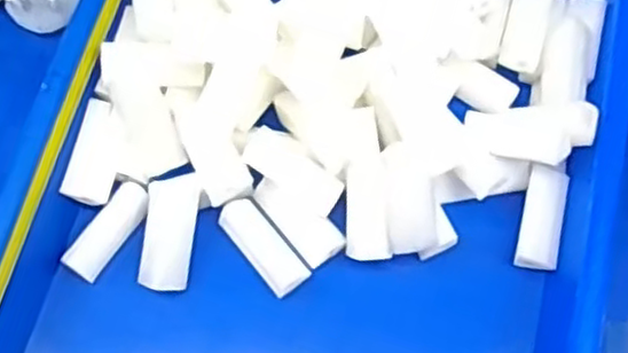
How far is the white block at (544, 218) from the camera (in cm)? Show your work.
Endpoints: (550, 166), (534, 270)
Actual span ≈ 4.7 cm
Span in the image = √((550 - 534)² + (270 - 166)²) = 105 px
Focal length ≈ 780 px
Depth = focal length × actual span / span in the image = 780 × 4.7 / 105 = 34.9 cm
